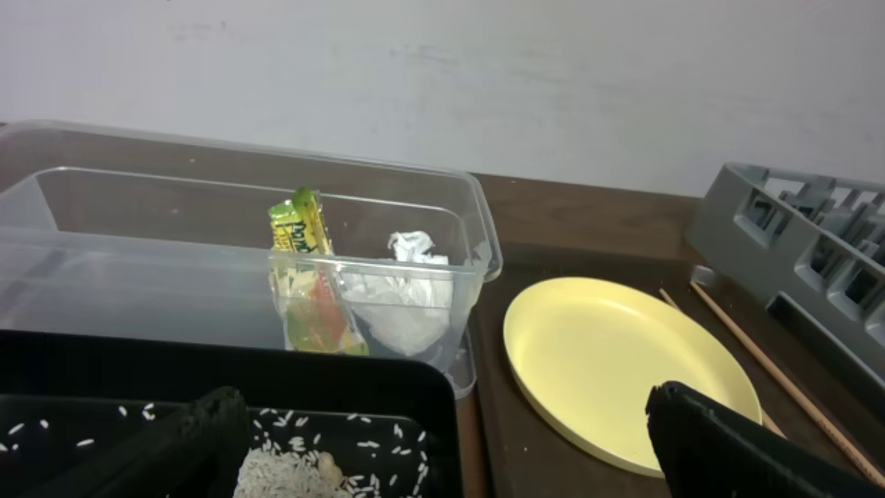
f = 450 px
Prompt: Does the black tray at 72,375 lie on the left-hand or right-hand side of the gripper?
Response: left

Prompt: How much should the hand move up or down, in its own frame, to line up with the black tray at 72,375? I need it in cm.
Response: down 9.8

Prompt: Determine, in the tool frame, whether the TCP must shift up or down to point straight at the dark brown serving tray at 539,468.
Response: down

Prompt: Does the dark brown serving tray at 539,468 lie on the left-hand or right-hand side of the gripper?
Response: right

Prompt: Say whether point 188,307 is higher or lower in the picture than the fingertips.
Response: higher

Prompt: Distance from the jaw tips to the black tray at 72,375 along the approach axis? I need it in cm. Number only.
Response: 11.8

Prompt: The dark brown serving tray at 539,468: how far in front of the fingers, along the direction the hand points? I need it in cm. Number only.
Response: 10.9

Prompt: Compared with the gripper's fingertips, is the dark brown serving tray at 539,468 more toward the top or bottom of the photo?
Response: bottom

